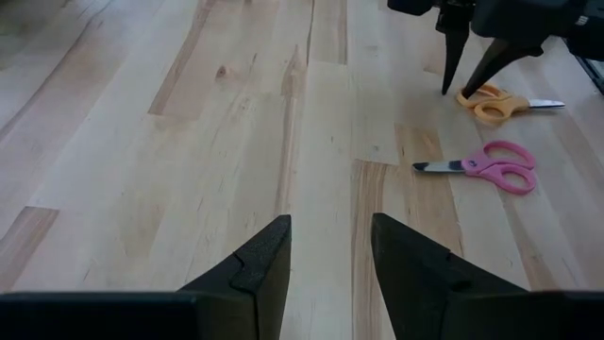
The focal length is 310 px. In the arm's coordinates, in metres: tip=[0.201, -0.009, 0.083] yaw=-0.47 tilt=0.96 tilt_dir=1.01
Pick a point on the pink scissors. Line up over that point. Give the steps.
Pink scissors: pixel (478, 165)
Spot straight below the gripper: (300, 292)
Error right in the image ≈ 0.154 m
Error up in the image ≈ 0.108 m
Image right, in the arm's axes = (cos(yaw), sin(yaw)) = (cos(-0.47), sin(-0.47)) = (0.892, -0.453)
Image up, in the arm's axes = (-sin(yaw), cos(yaw)) = (0.453, 0.892)
Move = error right × image right + error up × image up = 0.154 × (0.892, -0.453) + 0.108 × (0.453, 0.892) = (0.186, 0.027) m
New position = tip + move = (0.201, -0.009) + (0.186, 0.027) = (0.387, 0.018) m
Length of the move = √(0.186² + 0.027²) = 0.188 m
Already lined up (within 0.02 m)? 0.188 ≥ 0.02, so no
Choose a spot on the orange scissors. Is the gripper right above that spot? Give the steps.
Orange scissors: pixel (497, 100)
Spot straight below the gripper: (300, 292)
Error right in the image ≈ 0.209 m
Error up in the image ≈ 0.200 m
Image right, in the arm's axes = (cos(yaw), sin(yaw)) = (cos(-0.47), sin(-0.47)) = (0.892, -0.453)
Image up, in the arm's axes = (-sin(yaw), cos(yaw)) = (0.453, 0.892)
Move = error right × image right + error up × image up = 0.209 × (0.892, -0.453) + 0.200 × (0.453, 0.892) = (0.277, 0.084) m
New position = tip + move = (0.201, -0.009) + (0.277, 0.084) = (0.478, 0.075) m
Length of the move = √(0.277² + 0.084²) = 0.289 m
Lined up (within 0.02 m)? 0.289 ≥ 0.02, so no
